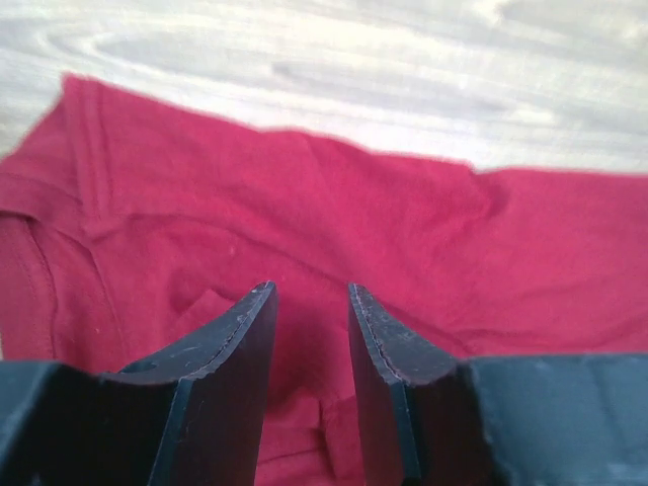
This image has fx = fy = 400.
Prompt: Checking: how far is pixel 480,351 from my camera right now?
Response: 21 centimeters from the camera.

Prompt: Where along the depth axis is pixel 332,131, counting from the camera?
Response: That's 23 centimeters.

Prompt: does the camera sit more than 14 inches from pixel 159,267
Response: No.

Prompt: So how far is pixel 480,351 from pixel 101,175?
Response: Around 21 centimeters.

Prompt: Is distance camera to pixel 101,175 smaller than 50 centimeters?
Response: Yes.

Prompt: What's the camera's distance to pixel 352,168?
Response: Depth: 22 centimeters.

